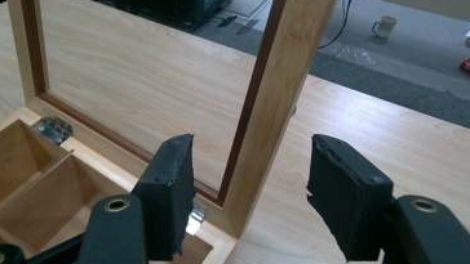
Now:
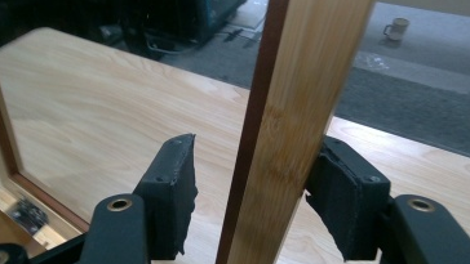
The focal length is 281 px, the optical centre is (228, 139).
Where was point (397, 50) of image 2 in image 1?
[383, 47]
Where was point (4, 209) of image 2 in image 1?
[31, 123]
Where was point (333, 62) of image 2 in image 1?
moved
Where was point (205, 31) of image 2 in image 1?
[200, 15]
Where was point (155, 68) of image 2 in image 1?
[160, 30]
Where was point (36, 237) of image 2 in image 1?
[63, 146]
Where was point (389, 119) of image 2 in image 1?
hidden
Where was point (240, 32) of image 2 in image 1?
[234, 19]
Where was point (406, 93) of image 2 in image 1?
[389, 87]
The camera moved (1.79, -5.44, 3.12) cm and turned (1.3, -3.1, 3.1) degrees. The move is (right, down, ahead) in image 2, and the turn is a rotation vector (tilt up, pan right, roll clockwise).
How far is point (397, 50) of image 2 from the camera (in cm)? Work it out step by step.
Match in image 1: (383, 47)
Lens distortion: small
Corrected for the turn = (383, 47) rotated by (-1.3, 3.1, -3.1) degrees = (397, 42)
Parallax in y = 42 − 50 = -8 px, too small to triangulate
Depth ≈ 157.2 cm
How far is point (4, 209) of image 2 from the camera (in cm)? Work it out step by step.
Match in image 1: (31, 123)
Lens distortion: small
Corrected for the turn = (31, 123) rotated by (-1.3, 3.1, -3.1) degrees = (53, 140)
Parallax in y = 140 − 209 = -69 px
Pixels from centre = 140 − 139 = 1 px
Depth = (focal length × move down − pixels from centre × move ahead) ÷ parallax = (281 × (-5.44) − 1 × 3.12) ÷ (-69) = (-1528.64 − 3.12) ÷ (-69) = -1531.76 ÷ (-69) = 22.2 cm
